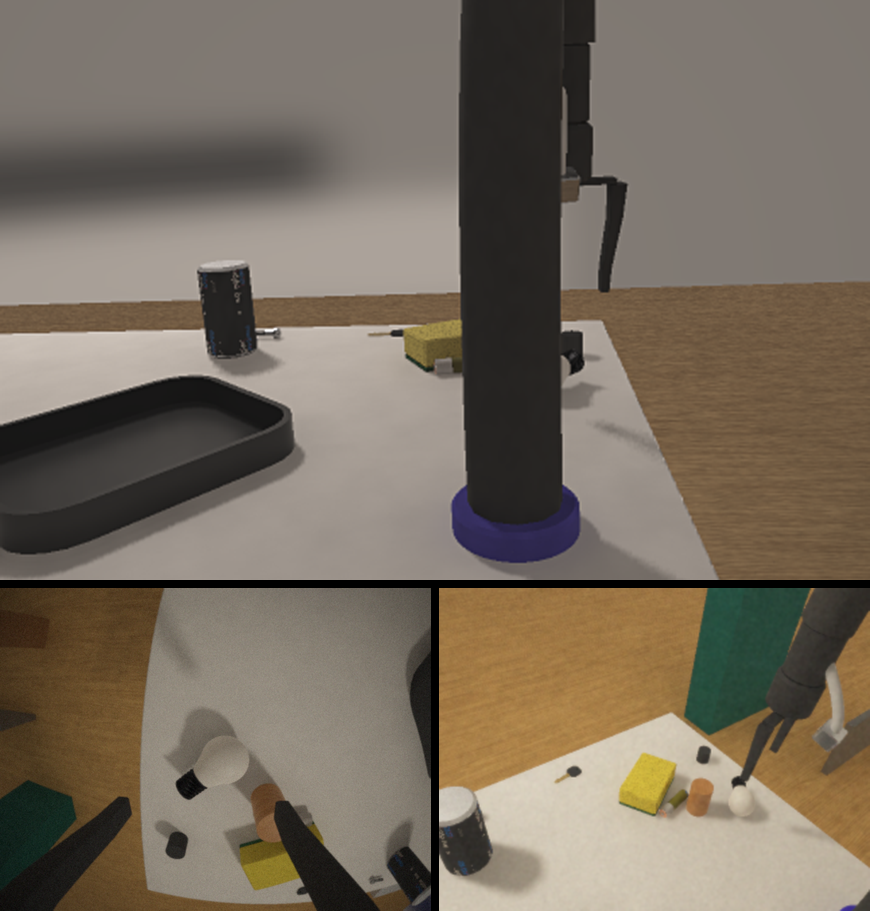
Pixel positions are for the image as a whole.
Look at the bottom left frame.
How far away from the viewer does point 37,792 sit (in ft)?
4.111

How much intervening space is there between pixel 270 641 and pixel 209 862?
29.9cm

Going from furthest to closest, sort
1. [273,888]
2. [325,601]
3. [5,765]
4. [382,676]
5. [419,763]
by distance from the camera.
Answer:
1. [5,765]
2. [273,888]
3. [419,763]
4. [382,676]
5. [325,601]

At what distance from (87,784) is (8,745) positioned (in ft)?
3.399

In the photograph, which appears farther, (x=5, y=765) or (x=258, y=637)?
(x=5, y=765)

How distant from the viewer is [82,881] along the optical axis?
1.774 meters

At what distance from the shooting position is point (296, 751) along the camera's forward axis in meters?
0.219

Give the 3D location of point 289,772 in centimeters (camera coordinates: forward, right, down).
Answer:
(22.7, 8.5, 2.6)

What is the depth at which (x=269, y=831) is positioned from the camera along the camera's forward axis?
18.6 centimetres

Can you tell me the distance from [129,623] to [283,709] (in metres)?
1.159

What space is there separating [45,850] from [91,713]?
1.016 m

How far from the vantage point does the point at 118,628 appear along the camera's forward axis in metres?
0.971

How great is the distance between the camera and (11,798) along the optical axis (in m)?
1.056

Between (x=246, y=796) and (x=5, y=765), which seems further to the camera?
(x=5, y=765)

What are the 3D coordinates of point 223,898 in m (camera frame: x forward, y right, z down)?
(0.313, 0.012, 0.272)

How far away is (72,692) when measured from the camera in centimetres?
109.9

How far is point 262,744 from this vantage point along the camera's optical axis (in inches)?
8.60
